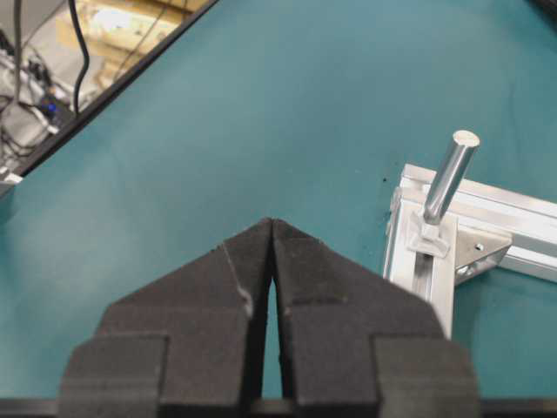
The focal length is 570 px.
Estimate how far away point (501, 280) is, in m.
0.298
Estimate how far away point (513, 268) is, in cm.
30.3
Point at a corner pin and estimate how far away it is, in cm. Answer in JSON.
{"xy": [452, 176], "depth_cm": 25.7}
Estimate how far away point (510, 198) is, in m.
0.301
